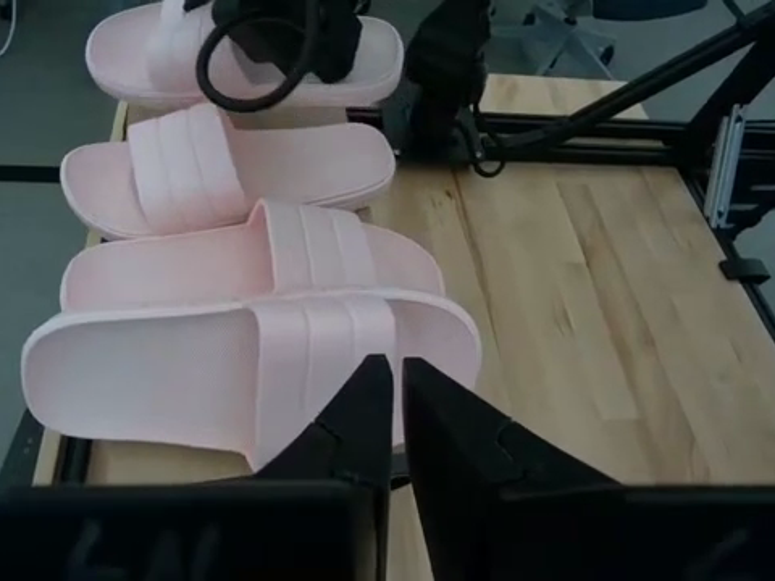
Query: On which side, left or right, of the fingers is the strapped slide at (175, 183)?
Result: left
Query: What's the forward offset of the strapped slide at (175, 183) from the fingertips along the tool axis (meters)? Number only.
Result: 0.290
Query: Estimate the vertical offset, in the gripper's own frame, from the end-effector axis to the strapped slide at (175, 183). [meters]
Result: up by 0.002
